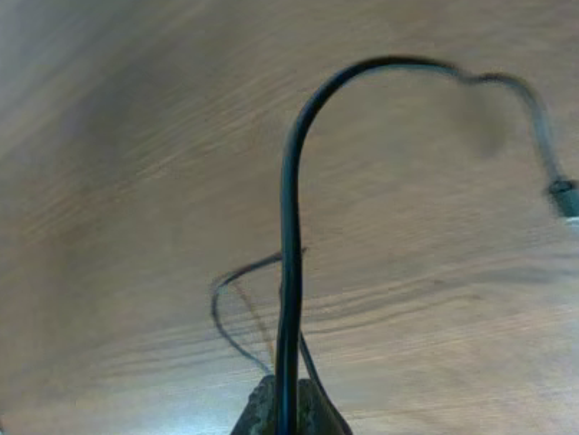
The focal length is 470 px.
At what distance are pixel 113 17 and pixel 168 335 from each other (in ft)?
0.951

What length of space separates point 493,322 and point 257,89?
0.237 m

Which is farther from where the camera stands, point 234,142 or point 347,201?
point 234,142

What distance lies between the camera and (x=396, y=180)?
320mm

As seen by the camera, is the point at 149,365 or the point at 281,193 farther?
the point at 149,365

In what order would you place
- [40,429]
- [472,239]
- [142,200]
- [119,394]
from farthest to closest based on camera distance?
[40,429]
[119,394]
[142,200]
[472,239]

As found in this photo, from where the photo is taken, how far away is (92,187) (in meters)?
0.454

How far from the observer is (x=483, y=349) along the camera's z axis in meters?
0.308

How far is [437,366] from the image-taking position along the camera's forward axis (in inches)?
12.76

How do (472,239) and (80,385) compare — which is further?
(80,385)

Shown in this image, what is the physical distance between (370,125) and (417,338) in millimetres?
153

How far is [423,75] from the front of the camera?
304 mm

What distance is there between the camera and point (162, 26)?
39.2cm

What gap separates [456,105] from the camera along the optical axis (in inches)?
11.71

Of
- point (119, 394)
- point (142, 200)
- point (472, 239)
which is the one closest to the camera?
point (472, 239)

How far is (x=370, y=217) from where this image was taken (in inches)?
13.08

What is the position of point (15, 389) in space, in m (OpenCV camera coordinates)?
(-0.335, 0.210, 0.561)

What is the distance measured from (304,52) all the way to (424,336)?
220 mm

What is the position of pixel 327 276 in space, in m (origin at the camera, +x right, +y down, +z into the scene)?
(0.029, 0.045, 0.354)

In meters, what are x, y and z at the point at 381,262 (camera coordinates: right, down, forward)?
(0.066, 0.032, 0.333)

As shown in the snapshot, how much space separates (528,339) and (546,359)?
0.054 ft

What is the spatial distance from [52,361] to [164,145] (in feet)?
0.974

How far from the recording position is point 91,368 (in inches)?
19.34
